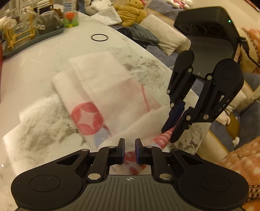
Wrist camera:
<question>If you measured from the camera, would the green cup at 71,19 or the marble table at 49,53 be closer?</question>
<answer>the marble table</answer>
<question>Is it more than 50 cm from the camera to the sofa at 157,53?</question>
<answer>yep</answer>
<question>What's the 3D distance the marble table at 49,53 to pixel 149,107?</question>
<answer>29.7 cm</answer>
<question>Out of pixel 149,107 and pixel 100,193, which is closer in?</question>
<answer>pixel 100,193</answer>
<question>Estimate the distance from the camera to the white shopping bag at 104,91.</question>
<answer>21.2 cm</answer>
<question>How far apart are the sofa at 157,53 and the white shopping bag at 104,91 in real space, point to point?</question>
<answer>93.9 cm</answer>
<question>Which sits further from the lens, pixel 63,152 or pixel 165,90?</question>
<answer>pixel 165,90</answer>
